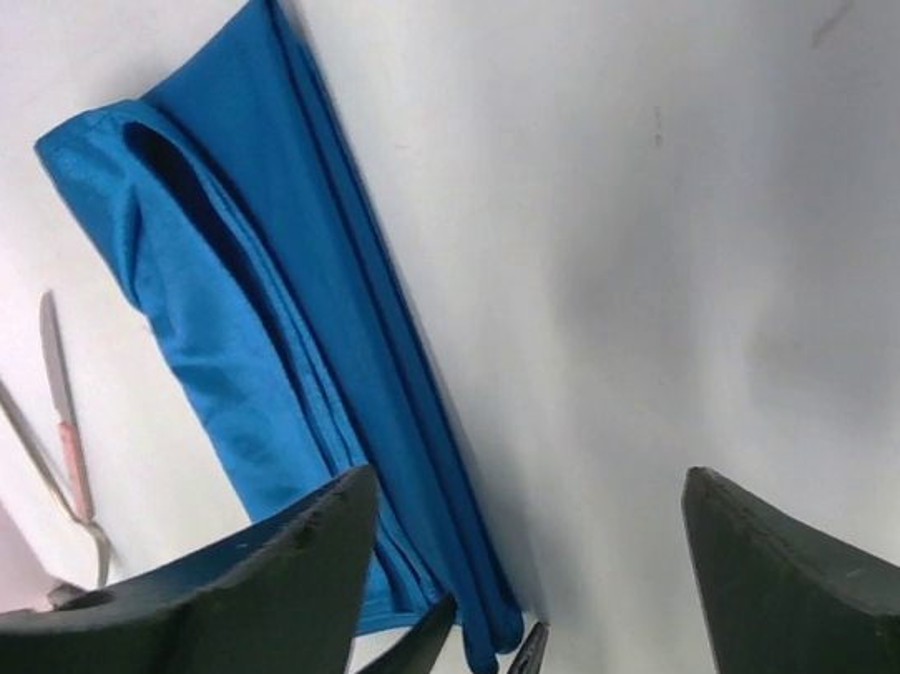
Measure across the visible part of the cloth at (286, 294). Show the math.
Real size ≈ 25.0 cm
Edge pixels: (161, 82), (497, 651)
Size in pixels = √((497 - 161)² + (651 - 82)²) = 661 px
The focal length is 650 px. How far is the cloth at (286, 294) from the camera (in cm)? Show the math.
Depth = focal length · real size / size in pixels = 650 · 25.0 / 661 = 24.6 cm
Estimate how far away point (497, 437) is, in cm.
25.4
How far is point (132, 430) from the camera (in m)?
0.419
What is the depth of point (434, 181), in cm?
21.9
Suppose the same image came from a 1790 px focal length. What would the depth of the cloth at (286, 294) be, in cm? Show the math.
Depth = focal length · real size / size in pixels = 1790 · 25.0 / 661 = 67.7 cm
